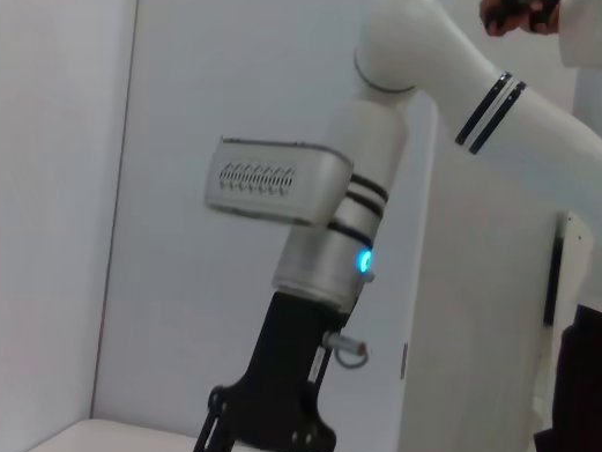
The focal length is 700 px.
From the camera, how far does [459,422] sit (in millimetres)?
1740

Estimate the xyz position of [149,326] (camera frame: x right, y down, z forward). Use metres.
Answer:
(-0.191, 0.127, 0.892)

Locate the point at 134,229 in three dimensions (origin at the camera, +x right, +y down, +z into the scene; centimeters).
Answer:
(-21.2, 0.4, 89.3)

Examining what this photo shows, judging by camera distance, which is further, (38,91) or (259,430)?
(38,91)

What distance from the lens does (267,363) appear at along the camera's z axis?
0.527 m

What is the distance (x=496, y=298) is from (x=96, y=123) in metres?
1.218

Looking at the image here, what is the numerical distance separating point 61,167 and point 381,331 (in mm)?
415

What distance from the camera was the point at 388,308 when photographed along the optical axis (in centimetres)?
85.3

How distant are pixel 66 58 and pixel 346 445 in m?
0.550

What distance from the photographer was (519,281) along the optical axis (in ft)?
5.851

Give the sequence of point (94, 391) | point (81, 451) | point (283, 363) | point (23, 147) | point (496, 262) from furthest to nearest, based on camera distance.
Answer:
point (496, 262) → point (94, 391) → point (81, 451) → point (23, 147) → point (283, 363)

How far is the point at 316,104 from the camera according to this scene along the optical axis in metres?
0.855

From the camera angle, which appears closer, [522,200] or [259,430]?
[259,430]

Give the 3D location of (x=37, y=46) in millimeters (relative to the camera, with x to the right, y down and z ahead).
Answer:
(-258, -176, 687)

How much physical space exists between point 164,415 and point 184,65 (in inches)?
17.36

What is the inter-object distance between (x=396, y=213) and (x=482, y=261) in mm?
961

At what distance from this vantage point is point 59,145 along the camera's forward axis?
0.749 metres

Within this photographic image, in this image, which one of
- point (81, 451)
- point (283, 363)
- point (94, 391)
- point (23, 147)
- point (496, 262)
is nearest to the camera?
point (283, 363)

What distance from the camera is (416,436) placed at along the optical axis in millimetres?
1699

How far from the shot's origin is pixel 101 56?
0.815 m

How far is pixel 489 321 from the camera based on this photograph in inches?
69.02

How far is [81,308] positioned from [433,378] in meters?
1.065

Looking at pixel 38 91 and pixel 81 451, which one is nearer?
pixel 38 91
